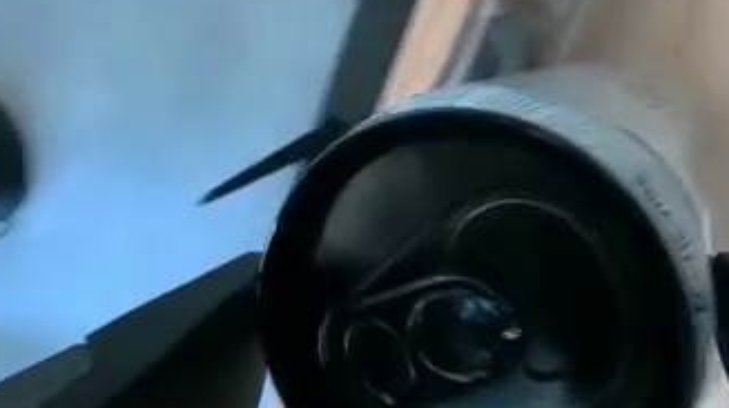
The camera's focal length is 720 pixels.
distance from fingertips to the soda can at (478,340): 24 mm
